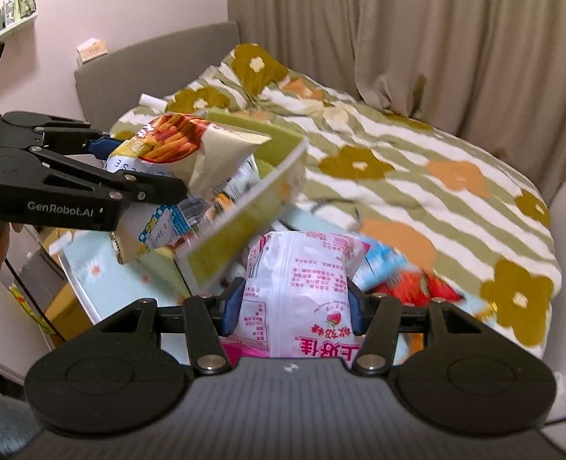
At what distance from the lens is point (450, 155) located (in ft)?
2.949

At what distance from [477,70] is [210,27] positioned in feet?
4.816

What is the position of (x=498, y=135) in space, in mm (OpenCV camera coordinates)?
(1048, -455, 954)

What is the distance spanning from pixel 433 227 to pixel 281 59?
137.1 centimetres

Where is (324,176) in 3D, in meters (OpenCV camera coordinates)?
(0.131, -0.168, 0.843)

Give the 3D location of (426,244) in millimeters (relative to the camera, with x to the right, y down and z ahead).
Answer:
(388, 40, 661)

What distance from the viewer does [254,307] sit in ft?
0.377

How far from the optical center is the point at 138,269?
404 mm

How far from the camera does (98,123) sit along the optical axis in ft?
3.401

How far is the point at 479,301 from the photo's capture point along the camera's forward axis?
34.3cm

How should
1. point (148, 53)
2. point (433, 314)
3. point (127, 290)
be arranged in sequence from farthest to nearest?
point (148, 53) > point (127, 290) > point (433, 314)

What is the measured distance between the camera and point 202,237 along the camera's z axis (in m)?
0.296

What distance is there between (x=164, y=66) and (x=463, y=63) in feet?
4.852

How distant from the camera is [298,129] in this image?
103.7cm

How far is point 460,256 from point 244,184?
59.4cm

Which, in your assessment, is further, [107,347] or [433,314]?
[433,314]

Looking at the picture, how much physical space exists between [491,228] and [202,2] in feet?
6.082

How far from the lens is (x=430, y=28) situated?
2.656 feet

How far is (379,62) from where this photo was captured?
1087 mm

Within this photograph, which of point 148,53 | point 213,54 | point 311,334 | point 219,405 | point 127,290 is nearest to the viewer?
point 219,405

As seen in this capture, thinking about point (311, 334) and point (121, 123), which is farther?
point (121, 123)

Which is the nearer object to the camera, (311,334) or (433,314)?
(433,314)

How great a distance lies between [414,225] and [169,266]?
2.142 feet
